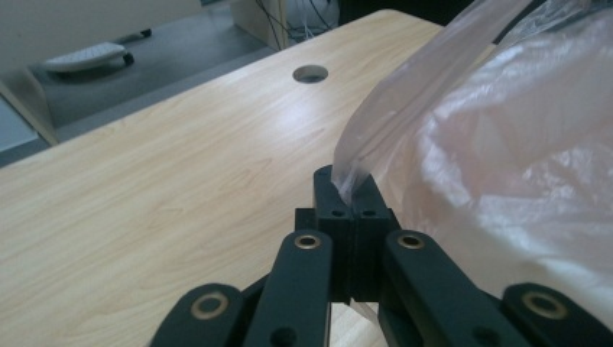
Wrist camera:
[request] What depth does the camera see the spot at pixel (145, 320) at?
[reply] 0.225 m
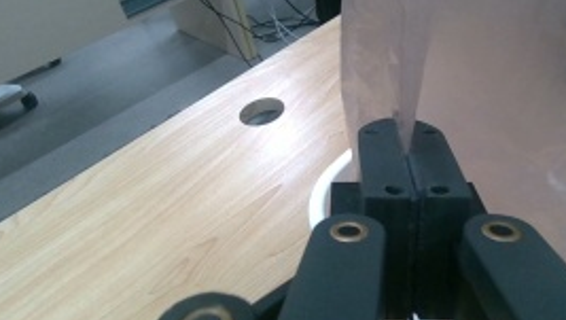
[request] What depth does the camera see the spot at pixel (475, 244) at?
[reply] 0.065 m
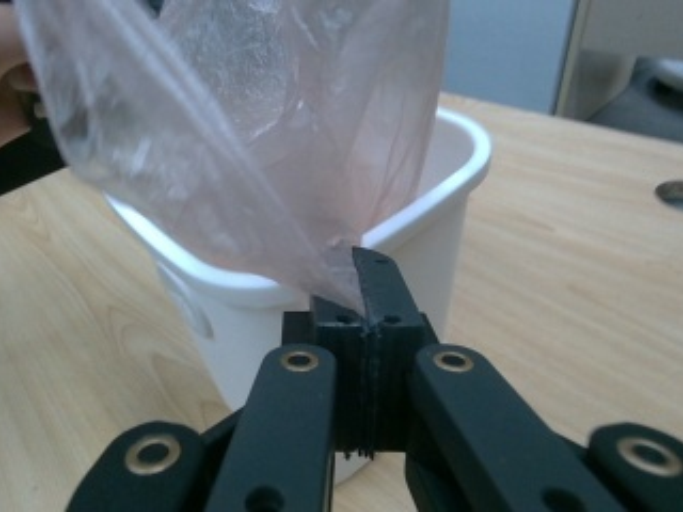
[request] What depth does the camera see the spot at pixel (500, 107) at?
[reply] 0.552 m
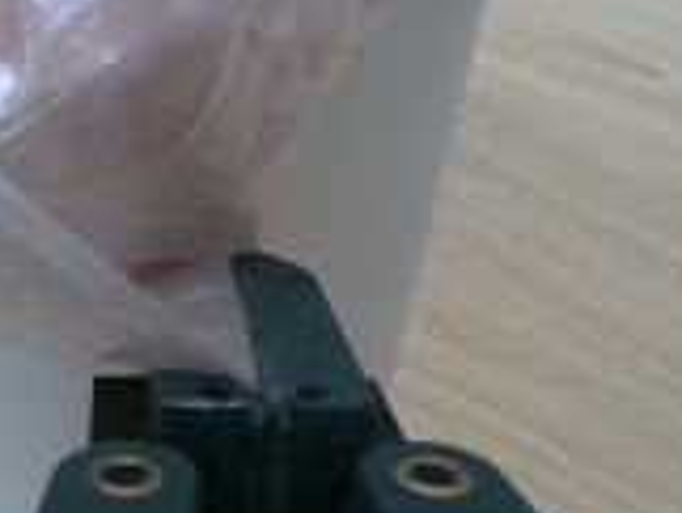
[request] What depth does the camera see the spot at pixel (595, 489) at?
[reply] 0.235 m
